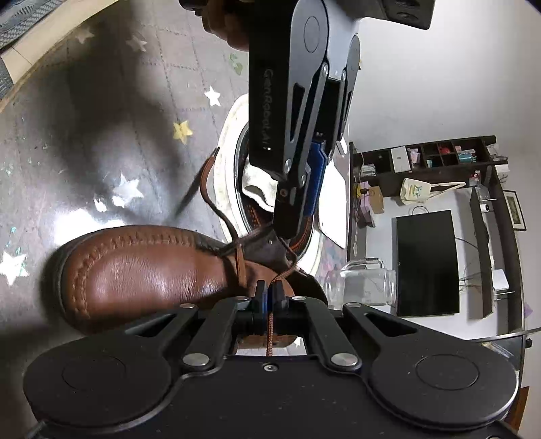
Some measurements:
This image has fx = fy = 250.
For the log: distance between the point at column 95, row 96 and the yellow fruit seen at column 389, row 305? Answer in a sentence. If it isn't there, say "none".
none
From the camera, how far is the point at column 97, row 52? Answer in a sentence.
The photo places the point at column 97, row 52 at a depth of 11.8 cm.
How far does the point at column 100, row 240 lie from the point of view of this shot? Answer in a sentence.
The z-distance from the camera to the point at column 100, row 240 is 10.5 cm.
